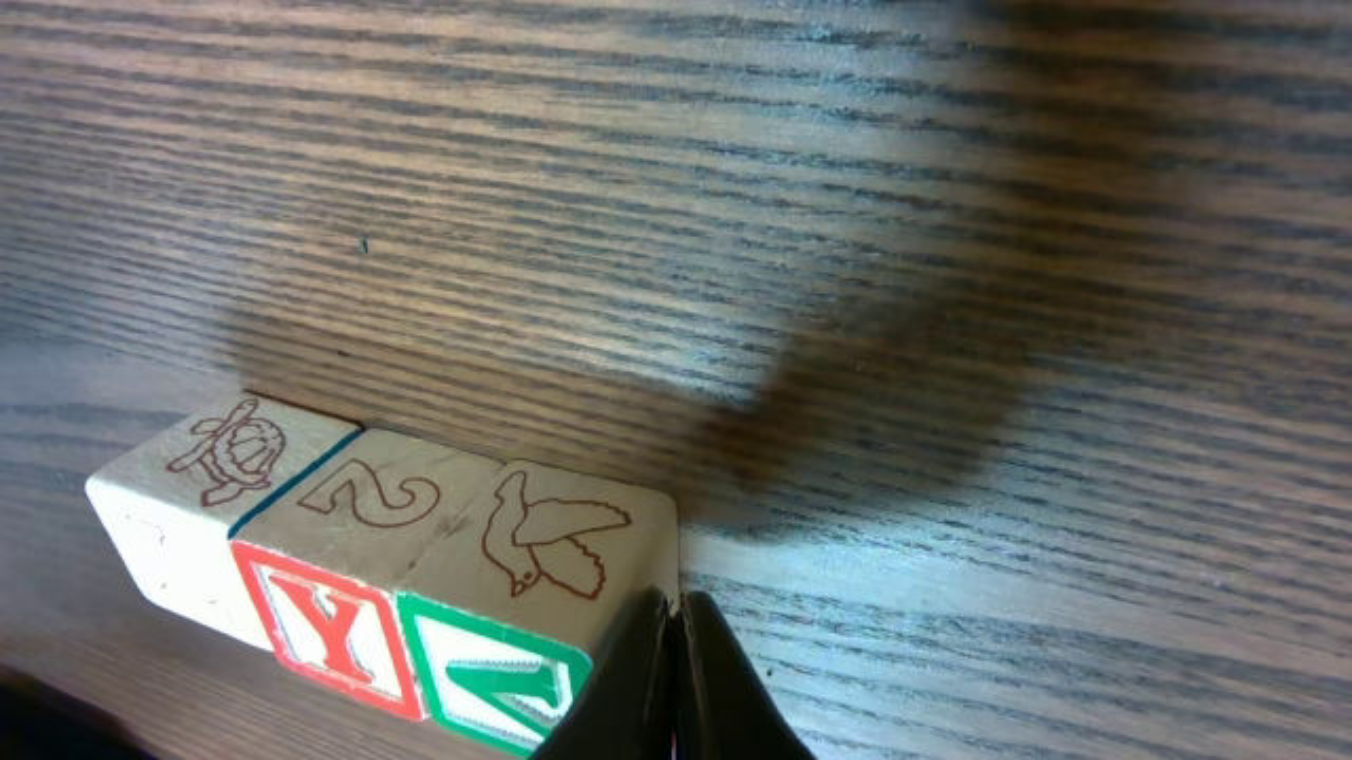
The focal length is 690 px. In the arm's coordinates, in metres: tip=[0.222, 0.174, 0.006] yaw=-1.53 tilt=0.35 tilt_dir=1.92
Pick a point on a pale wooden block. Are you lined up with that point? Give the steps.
Pale wooden block: at (334, 541)
Going straight down, the gripper lands at: (702, 548)
Error right in the image ≈ -0.049 m
Error up in the image ≈ 0.007 m
Image right, in the arm's axes = (cos(yaw), sin(yaw)) = (cos(-1.53), sin(-1.53)) = (0.041, -0.999)
Image up, in the arm's axes = (-sin(yaw), cos(yaw)) = (0.999, 0.041)
Move = error right * image right + error up * image up = -0.049 * (0.041, -0.999) + 0.007 * (0.999, 0.041) = (0.005, 0.049) m
New position = tip + move = (0.222, 0.174) + (0.005, 0.049) = (0.227, 0.223) m
Length of the move = sqrt(0.005^2 + 0.049^2) = 0.049 m
Lined up (within 0.02 m)? 0.049 >= 0.02, so no
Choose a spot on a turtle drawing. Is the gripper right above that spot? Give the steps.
Turtle drawing: at (237, 452)
Going straight down, the gripper lands at: (702, 548)
Error right in the image ≈ -0.078 m
Error up in the image ≈ 0.008 m
Image right, in the arm's axes = (cos(yaw), sin(yaw)) = (cos(-1.53), sin(-1.53)) = (0.041, -0.999)
Image up, in the arm's axes = (-sin(yaw), cos(yaw)) = (0.999, 0.041)
Move = error right * image right + error up * image up = -0.078 * (0.041, -0.999) + 0.008 * (0.999, 0.041) = (0.005, 0.078) m
New position = tip + move = (0.222, 0.174) + (0.005, 0.078) = (0.227, 0.252) m
Length of the move = sqrt(0.005^2 + 0.078^2) = 0.078 m
Lined up (within 0.02 m)? 0.078 >= 0.02, so no
